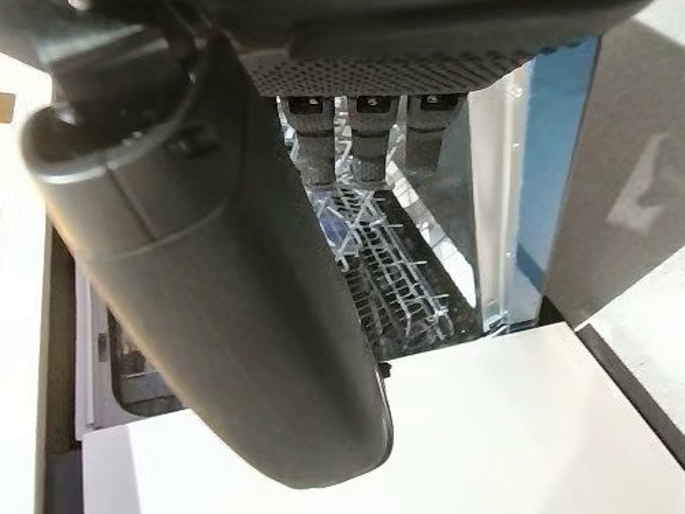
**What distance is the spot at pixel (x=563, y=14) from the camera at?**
6.1cm

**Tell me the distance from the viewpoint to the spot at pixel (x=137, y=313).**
6.0cm

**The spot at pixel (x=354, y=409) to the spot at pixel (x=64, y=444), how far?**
38.8cm

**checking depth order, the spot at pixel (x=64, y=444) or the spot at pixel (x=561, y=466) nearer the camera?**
The spot at pixel (x=64, y=444)

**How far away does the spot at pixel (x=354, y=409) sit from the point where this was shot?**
8.2cm

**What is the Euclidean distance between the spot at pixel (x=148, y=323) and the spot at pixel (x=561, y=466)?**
66.4cm

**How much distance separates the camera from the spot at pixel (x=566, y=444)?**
60.9cm

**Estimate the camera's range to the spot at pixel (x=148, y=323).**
6.0cm

